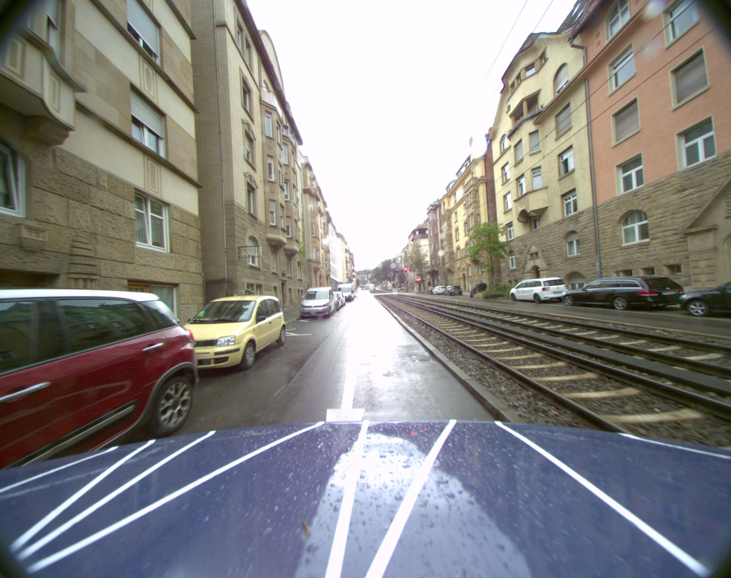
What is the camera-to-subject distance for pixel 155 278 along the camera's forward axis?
27.4 feet

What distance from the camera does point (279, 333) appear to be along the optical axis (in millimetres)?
7293

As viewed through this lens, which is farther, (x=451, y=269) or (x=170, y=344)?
(x=451, y=269)

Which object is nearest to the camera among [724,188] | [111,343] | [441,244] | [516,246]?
[111,343]

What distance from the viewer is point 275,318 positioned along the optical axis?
732 cm

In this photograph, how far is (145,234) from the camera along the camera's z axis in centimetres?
833

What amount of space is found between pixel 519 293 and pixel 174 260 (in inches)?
823

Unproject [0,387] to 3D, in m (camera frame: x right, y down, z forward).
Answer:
(-2.41, 0.63, 1.68)

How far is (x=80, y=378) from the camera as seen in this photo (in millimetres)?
2053

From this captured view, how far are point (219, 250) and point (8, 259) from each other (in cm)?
888

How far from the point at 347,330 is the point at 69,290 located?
7947 millimetres

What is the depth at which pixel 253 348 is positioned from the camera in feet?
18.4

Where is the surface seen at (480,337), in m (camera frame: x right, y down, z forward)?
(3.79, 1.53, 8.55)

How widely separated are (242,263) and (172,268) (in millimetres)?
5339

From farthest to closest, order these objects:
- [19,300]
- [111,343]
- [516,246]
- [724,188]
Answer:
[516,246], [724,188], [19,300], [111,343]

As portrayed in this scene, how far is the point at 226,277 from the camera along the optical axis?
1359 cm

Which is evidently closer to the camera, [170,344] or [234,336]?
[170,344]

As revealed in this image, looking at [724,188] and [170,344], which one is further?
[724,188]

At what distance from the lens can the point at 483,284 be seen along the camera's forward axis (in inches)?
1345

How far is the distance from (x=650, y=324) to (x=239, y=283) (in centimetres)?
1742

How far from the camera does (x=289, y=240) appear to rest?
72.4ft

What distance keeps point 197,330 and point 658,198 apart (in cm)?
2202

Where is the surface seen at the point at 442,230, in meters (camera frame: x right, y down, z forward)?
(15.89, -12.78, 53.79)
